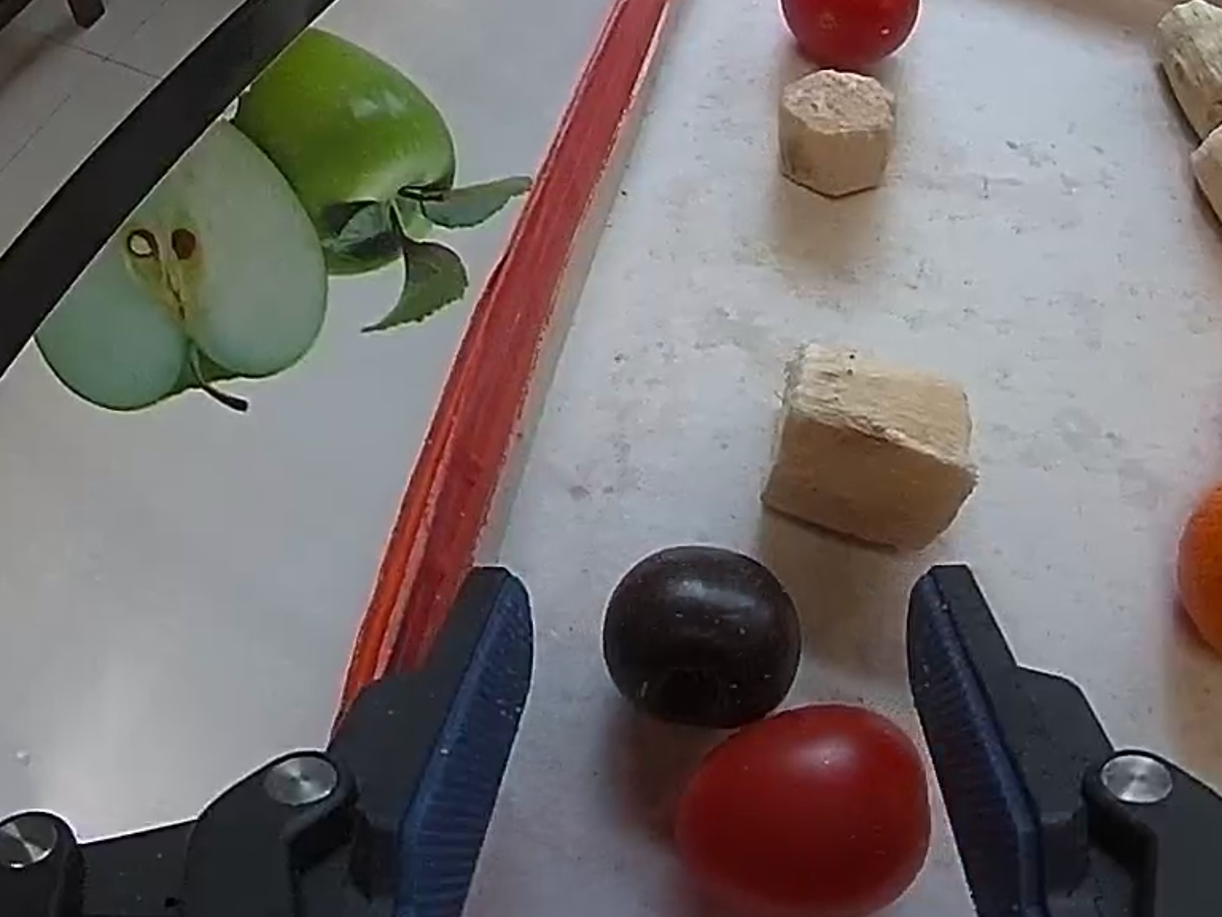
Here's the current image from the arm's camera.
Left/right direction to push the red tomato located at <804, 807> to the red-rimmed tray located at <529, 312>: left.
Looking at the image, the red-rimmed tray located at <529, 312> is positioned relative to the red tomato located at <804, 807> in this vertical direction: up.
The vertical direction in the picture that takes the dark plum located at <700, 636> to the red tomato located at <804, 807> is down.
